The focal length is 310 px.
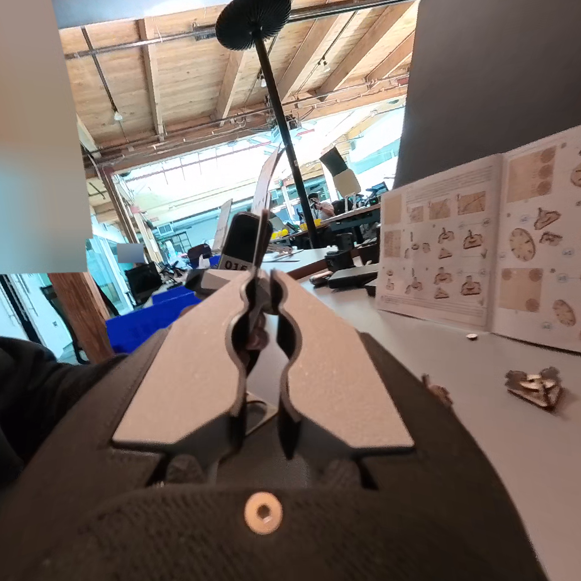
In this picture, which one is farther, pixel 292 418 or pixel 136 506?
pixel 292 418

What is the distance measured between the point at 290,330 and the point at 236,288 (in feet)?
0.092

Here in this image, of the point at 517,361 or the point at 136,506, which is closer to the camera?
the point at 136,506

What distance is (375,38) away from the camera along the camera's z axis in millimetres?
5169

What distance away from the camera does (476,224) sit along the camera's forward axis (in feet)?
1.091

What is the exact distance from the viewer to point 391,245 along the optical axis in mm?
455

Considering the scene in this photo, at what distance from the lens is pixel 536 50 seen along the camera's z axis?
0.313 metres

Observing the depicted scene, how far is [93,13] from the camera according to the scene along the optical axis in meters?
1.949

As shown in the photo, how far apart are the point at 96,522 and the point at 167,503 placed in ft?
0.035

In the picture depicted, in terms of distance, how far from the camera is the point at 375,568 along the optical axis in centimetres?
4.4

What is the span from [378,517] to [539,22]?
1.436 feet

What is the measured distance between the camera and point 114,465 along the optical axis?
0.185ft

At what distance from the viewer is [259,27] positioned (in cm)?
162.1

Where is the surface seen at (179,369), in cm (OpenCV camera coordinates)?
(-2.9, 2.1, 7.8)

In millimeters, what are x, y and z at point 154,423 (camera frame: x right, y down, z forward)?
(-30, 29, 64)

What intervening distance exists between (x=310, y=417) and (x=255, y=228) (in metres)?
0.277

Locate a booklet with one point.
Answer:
[520,244]

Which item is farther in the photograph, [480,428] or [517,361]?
[517,361]
